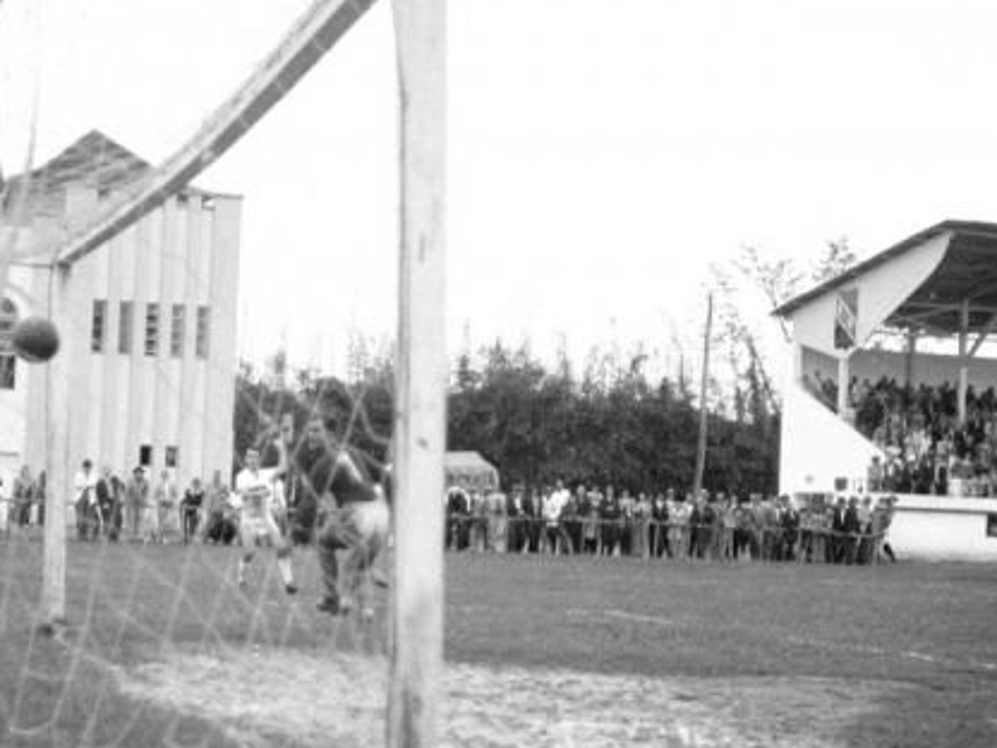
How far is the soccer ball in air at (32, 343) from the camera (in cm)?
757.4
